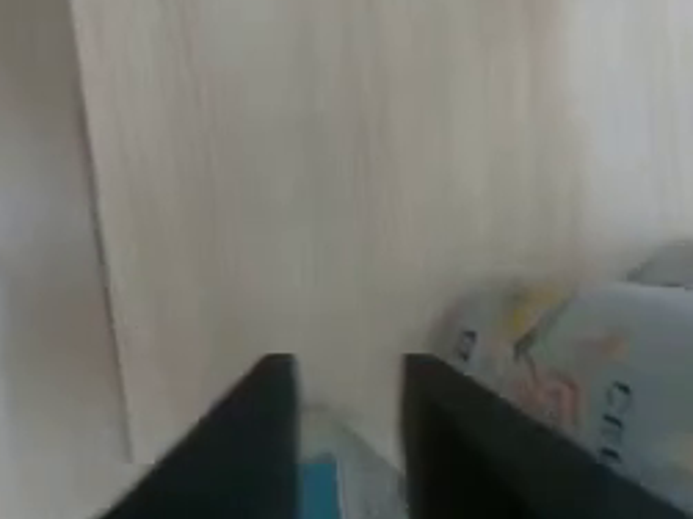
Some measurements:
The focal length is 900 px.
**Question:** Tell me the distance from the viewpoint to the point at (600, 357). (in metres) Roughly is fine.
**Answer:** 0.19 metres

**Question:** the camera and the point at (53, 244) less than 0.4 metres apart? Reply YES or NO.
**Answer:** YES

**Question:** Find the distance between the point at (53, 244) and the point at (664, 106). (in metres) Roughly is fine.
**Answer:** 0.20 metres

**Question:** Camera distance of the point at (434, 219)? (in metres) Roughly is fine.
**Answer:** 0.27 metres

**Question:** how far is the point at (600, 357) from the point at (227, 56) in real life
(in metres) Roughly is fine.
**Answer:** 0.13 metres

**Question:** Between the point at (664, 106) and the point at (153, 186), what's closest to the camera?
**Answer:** the point at (153, 186)

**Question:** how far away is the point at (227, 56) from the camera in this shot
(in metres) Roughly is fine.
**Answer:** 0.25 metres

